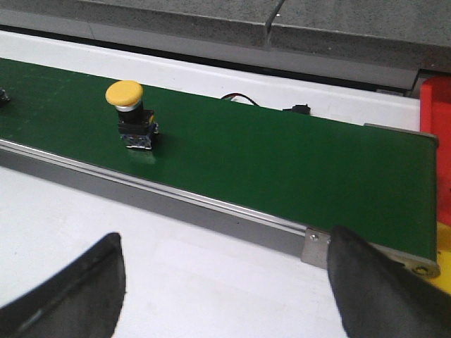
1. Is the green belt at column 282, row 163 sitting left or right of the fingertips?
To bring the tool in line with the green belt at column 282, row 163, nudge it right.
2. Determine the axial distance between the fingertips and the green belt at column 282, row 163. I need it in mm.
The forward offset of the green belt at column 282, row 163 from the gripper's fingertips along the approach axis is 251 millimeters.
